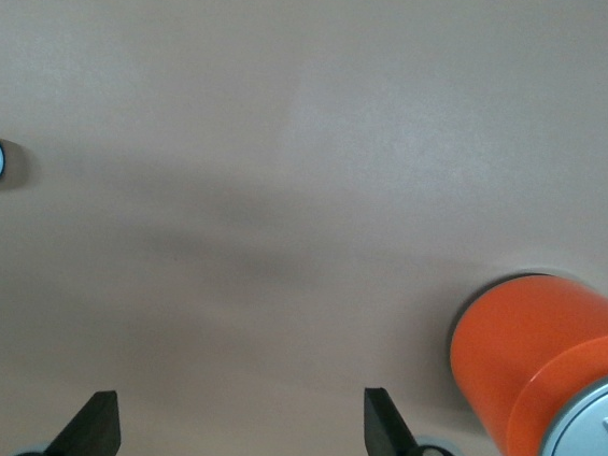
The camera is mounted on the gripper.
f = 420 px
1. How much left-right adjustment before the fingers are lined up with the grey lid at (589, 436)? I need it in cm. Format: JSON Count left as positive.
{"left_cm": -23.4}
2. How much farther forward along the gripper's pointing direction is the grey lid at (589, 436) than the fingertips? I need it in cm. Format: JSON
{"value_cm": 11.2}
